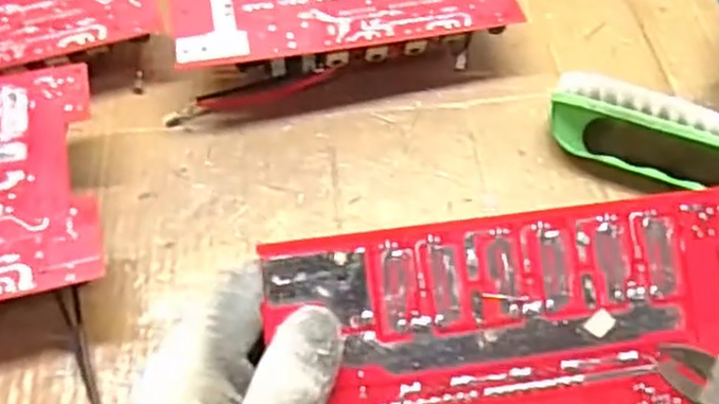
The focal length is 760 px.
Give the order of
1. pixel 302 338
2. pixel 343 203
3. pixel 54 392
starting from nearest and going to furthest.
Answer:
pixel 302 338 < pixel 54 392 < pixel 343 203

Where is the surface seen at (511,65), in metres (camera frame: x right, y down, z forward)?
(0.095, -0.085, 0.468)

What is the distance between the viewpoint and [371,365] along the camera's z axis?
0.979ft

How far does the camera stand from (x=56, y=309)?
0.37 m

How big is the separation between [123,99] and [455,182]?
0.20 m

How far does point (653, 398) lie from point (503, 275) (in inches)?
3.07

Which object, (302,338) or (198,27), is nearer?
(302,338)

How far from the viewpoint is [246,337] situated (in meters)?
0.29

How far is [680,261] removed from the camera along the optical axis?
30.8 centimetres

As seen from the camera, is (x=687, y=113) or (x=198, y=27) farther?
(x=198, y=27)

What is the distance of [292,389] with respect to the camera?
27.3 centimetres

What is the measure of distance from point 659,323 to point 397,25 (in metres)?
0.22

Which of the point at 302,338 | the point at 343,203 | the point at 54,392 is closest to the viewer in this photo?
the point at 302,338

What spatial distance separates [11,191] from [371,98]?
20.2cm

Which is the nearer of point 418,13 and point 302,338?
point 302,338

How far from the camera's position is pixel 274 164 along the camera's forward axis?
1.409ft

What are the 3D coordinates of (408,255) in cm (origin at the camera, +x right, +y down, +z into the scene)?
(2.0, 2.1, 30.1)

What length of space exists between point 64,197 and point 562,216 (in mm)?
233

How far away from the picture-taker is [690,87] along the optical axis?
44.9cm

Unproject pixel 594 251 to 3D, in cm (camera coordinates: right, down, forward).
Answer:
(9.5, 2.0, 30.6)

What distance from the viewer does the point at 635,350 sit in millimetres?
305

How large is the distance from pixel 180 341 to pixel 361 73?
0.23 metres

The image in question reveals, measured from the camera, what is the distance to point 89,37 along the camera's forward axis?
1.437 ft
